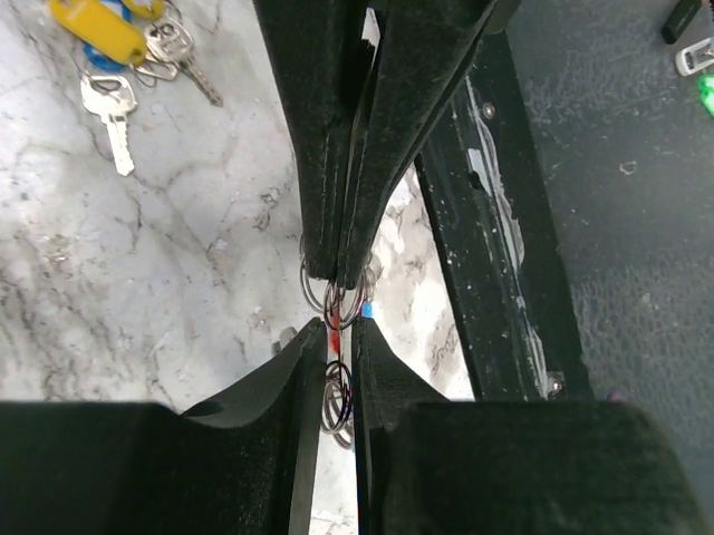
Suppose you stand behind the camera facing the same way. Which shoulder, right or left, is the yellow tag at 87,19 closer to?
(A) right
(B) left
(B)
If the robot grabbed at the view's centre and missed the blue tag at 95,56, on which side of the blue tag at 95,56 did that attempt land, left or right?
(A) left
(B) right
(B)
